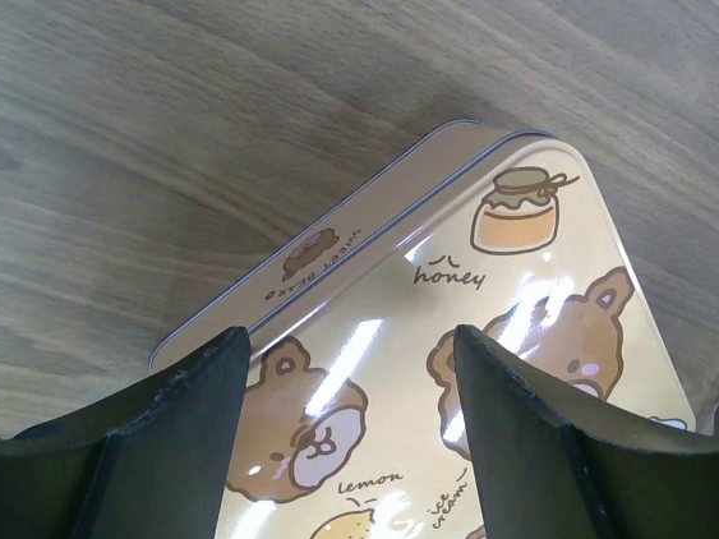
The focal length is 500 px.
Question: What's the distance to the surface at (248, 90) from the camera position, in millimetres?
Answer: 179 millimetres

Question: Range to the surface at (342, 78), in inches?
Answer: 7.3 inches

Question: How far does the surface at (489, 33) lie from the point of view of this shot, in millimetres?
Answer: 195 millimetres

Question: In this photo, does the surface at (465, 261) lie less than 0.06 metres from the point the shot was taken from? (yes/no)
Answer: no

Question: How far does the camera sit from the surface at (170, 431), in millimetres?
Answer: 85 millimetres

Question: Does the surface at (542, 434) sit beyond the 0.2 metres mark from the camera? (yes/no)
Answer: no

